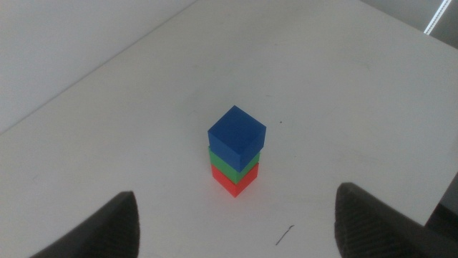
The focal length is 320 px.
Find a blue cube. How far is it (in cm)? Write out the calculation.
Pixel: (237, 132)
Edge pixels: (217, 121), (257, 154)
Span in pixels = √((257 − 217)² + (154 − 121)²) = 52 px
Actual span ≈ 6.2 cm
Distance = focal length × actual span ÷ span in pixels = 320 × 6.2 ÷ 52 = 38.2 cm
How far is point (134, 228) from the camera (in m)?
0.112
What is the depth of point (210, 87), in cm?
61.3
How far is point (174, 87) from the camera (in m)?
0.617
